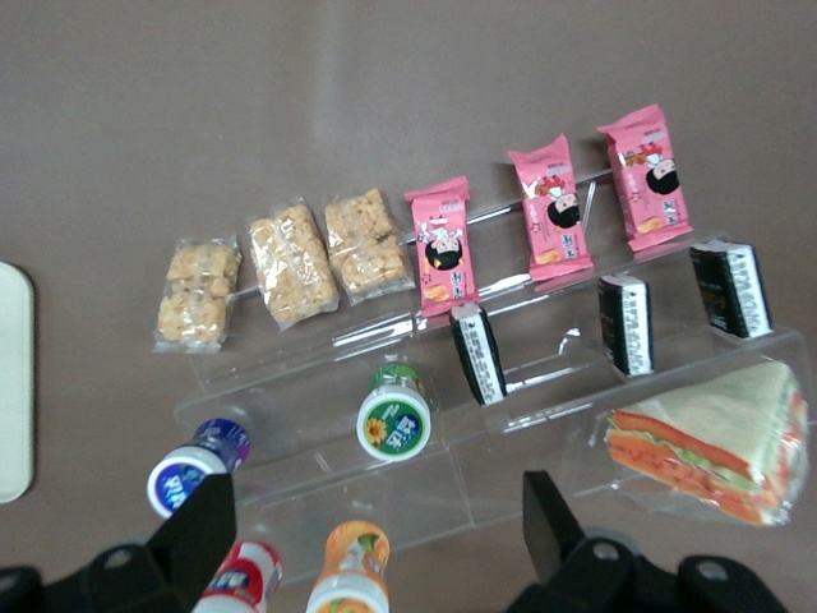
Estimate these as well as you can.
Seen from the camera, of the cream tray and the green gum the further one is the cream tray.
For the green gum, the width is 52 mm.
